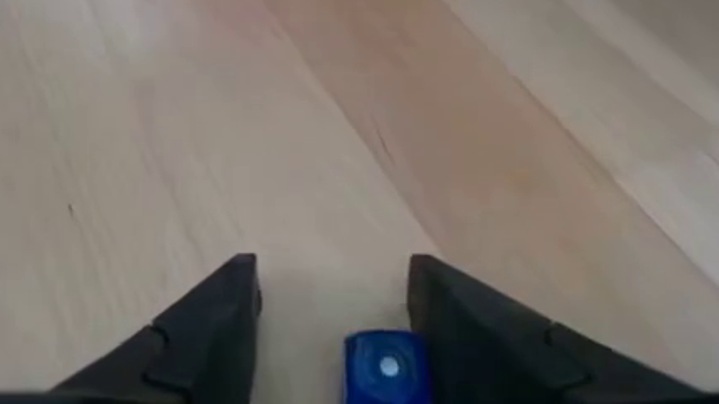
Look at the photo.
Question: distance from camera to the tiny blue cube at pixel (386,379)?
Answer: 9.2 centimeters.

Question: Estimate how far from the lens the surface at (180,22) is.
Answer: 14.0 centimeters.

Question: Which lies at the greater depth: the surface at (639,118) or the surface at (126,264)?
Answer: The surface at (639,118).

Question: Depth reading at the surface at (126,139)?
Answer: 12.0 centimeters.

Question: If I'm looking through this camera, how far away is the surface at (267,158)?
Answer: 12.2 centimeters.

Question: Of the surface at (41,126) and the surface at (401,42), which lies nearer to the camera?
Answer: The surface at (41,126).

